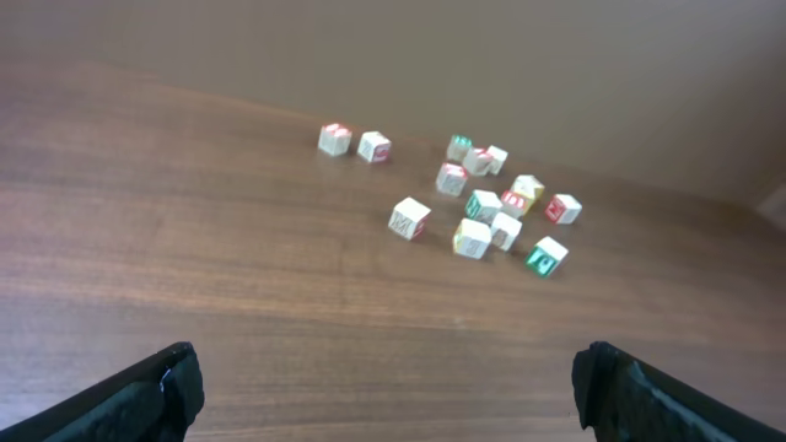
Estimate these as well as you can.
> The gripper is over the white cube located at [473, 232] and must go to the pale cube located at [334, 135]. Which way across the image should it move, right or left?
left
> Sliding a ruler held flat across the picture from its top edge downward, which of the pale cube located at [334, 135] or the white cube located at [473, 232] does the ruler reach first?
the pale cube
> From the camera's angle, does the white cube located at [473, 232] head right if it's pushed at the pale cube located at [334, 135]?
no
